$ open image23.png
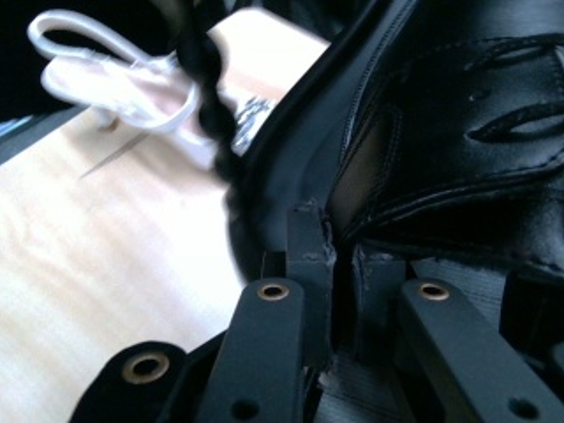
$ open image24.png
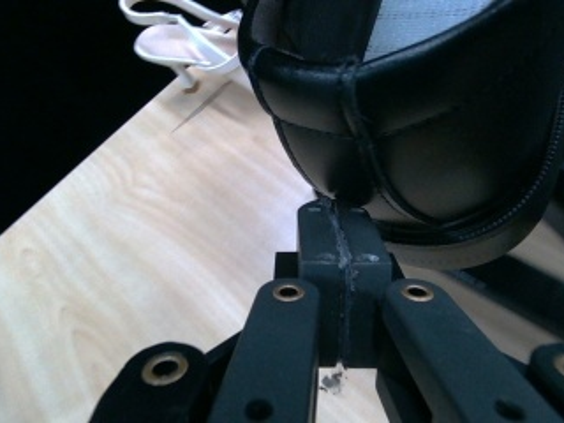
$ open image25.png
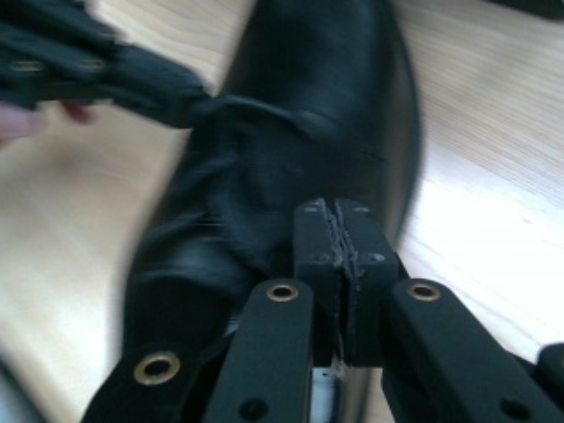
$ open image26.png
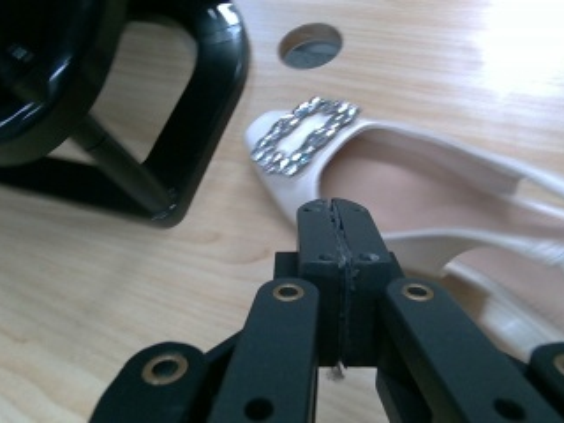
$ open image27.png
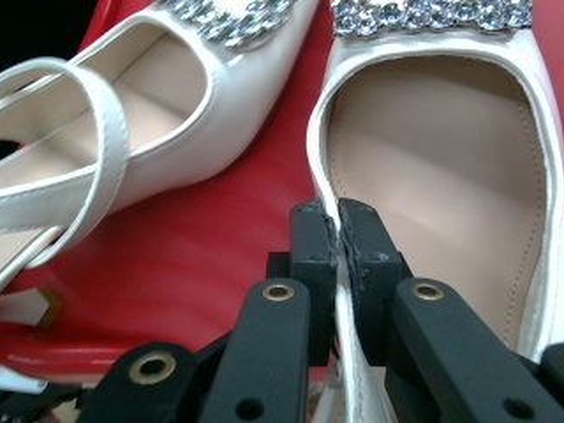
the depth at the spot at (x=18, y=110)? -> 5.9 inches
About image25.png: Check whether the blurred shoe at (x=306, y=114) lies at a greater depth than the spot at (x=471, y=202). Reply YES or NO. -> NO
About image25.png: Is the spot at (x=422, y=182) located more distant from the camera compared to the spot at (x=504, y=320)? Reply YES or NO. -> YES
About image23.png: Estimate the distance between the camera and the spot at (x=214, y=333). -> 10.9 inches
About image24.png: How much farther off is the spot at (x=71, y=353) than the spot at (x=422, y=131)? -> 9.0 inches
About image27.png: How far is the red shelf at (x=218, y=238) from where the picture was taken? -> 6.8 inches
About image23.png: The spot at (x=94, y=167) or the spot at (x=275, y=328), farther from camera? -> the spot at (x=94, y=167)
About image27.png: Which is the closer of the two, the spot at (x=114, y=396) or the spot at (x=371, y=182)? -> the spot at (x=114, y=396)
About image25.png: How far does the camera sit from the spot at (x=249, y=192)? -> 5.0 inches
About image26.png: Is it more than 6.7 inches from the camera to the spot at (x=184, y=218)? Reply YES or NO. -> YES
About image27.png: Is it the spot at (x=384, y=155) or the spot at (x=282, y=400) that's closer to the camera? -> the spot at (x=282, y=400)
